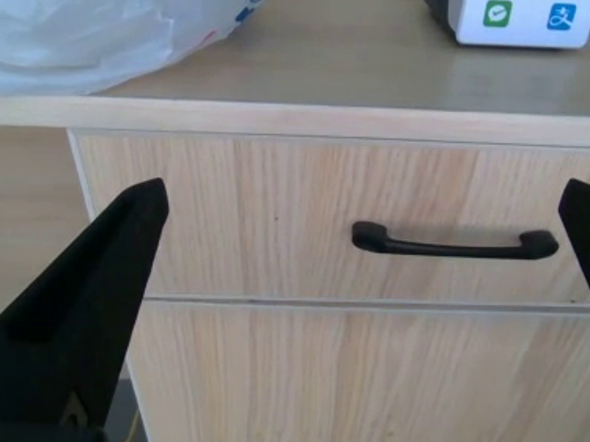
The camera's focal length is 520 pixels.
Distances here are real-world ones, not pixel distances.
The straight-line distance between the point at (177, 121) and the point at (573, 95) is twenty-two centimetres.
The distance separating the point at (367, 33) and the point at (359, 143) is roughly eleven centimetres.
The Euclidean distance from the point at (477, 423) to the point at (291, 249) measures twenty-seven centimetres.
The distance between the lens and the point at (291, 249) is thirty-three centimetres.
